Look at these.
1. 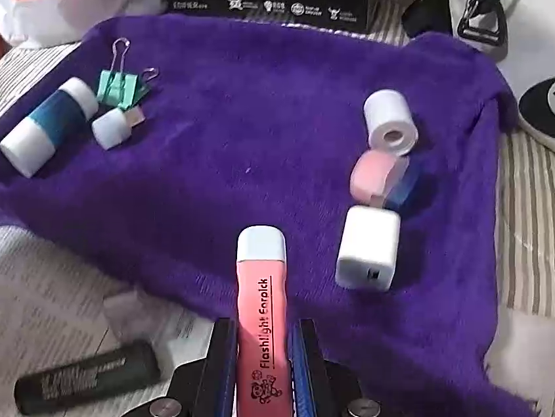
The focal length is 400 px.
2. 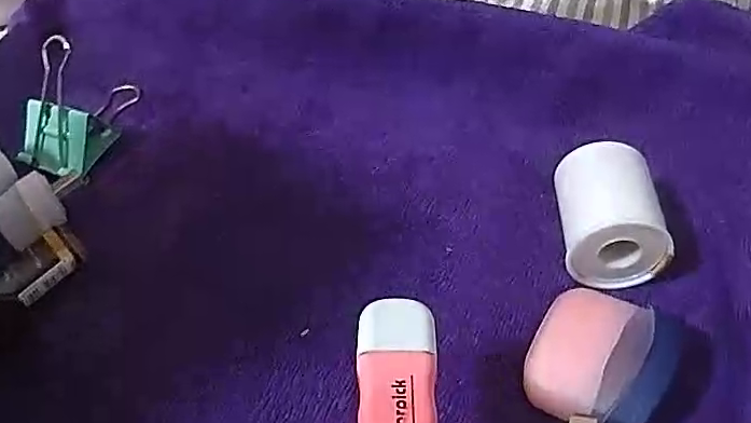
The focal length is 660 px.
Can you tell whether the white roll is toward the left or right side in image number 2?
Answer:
Right
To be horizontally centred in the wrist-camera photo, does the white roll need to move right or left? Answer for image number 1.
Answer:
Left
